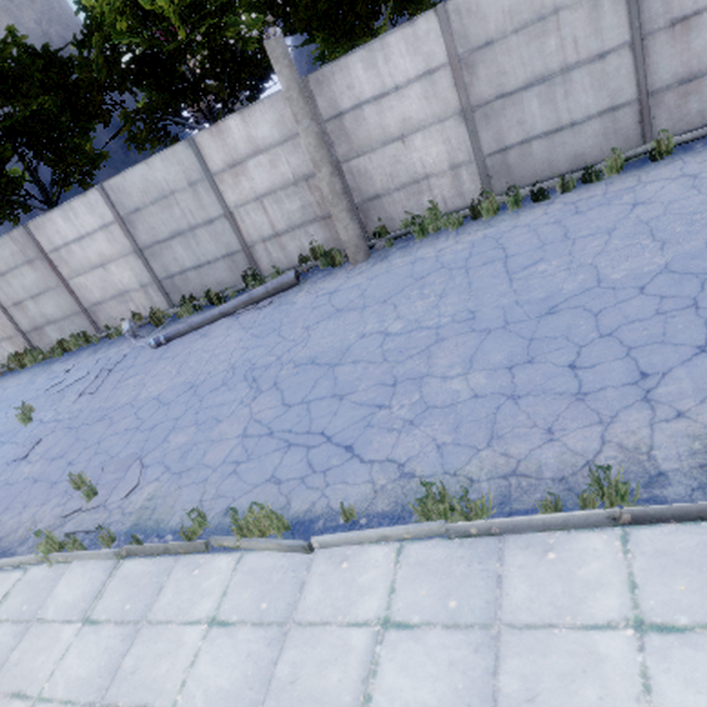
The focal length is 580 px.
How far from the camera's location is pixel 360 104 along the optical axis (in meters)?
12.9

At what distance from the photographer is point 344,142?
13.4 metres

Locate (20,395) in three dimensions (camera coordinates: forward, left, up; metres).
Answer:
(15.93, 9.73, -1.20)

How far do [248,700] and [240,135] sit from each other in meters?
12.1

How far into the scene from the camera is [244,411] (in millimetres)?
9665

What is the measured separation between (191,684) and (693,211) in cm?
939

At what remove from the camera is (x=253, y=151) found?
13.9 m

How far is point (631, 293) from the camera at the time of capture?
8300 mm

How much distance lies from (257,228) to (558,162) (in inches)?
268

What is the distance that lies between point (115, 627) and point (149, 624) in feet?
1.72

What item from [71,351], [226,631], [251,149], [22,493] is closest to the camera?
[226,631]

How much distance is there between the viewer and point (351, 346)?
33.4ft

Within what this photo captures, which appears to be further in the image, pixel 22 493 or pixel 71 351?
pixel 71 351

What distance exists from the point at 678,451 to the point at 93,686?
6.35 meters

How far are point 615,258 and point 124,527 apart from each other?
8195 mm

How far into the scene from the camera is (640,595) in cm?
457

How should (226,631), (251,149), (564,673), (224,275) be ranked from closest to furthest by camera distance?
(564,673) → (226,631) → (251,149) → (224,275)

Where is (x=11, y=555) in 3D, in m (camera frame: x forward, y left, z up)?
(8.54, 5.58, -3.27)

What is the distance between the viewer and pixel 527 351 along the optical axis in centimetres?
803

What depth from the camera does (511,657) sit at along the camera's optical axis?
14.6 ft

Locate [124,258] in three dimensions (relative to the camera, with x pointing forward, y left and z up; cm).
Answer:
(1611, 646, 260)

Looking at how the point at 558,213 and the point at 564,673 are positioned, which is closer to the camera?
the point at 564,673

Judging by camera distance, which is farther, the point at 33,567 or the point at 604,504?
the point at 33,567
